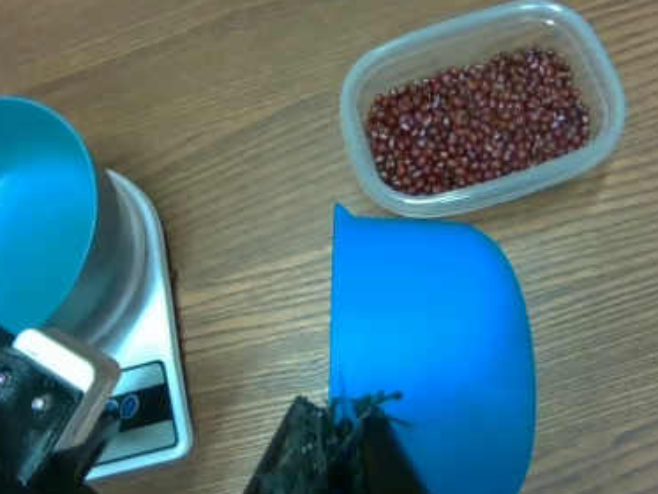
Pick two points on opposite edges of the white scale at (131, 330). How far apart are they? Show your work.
Actual size ≈ 19.8 cm
Edges: (126, 178), (140, 467)
Apparent size = √((140 − 126)² + (467 − 178)²) = 289 px
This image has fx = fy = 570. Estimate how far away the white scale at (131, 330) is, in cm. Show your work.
Depth = focal length × actual size / apparent size = 570 × 19.8 / 289 = 39.1 cm
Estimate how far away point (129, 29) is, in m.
0.48
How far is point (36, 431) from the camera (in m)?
0.23
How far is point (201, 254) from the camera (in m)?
0.41
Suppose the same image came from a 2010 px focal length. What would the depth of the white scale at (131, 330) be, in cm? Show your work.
Depth = focal length × actual size / apparent size = 2010 × 19.8 / 289 = 137.7 cm
